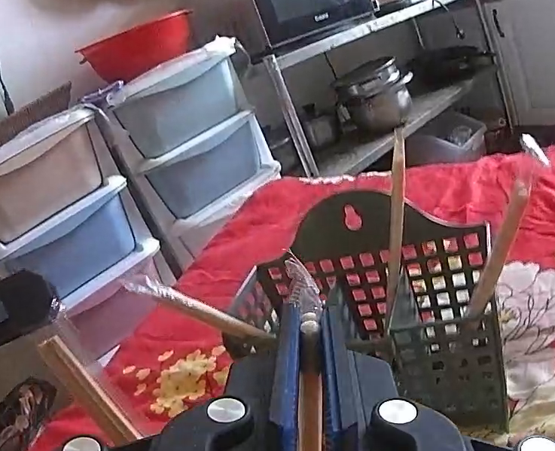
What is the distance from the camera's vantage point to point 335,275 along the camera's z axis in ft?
1.10

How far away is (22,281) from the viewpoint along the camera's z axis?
0.14 m

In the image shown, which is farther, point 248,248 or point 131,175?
point 131,175

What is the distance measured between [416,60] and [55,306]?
1991 mm

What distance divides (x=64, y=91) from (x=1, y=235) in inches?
13.35

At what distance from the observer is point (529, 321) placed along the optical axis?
32.8 cm

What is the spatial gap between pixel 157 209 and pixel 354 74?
0.83 meters

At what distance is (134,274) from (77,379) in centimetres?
86.1

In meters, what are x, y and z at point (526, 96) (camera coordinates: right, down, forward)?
(1.094, -0.564, 1.771)

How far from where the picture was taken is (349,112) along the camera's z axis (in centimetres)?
148.7

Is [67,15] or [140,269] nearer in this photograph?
[140,269]

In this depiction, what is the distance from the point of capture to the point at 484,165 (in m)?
0.60

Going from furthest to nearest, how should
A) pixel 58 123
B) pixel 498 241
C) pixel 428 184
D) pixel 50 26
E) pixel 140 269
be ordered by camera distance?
pixel 50 26 → pixel 140 269 → pixel 58 123 → pixel 428 184 → pixel 498 241

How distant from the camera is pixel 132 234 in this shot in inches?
40.09

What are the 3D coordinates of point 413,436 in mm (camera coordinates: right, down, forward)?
(23, 37, 72)

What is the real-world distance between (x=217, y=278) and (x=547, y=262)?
1.349ft

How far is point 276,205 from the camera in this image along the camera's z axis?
2.466 feet

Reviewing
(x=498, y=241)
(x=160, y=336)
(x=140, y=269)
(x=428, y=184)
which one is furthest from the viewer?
(x=140, y=269)

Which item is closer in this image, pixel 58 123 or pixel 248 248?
pixel 248 248

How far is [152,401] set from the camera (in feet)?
1.46

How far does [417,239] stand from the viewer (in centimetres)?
29.7

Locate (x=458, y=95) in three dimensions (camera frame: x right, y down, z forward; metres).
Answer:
(0.671, -0.480, 1.578)

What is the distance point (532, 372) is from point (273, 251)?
0.39 metres
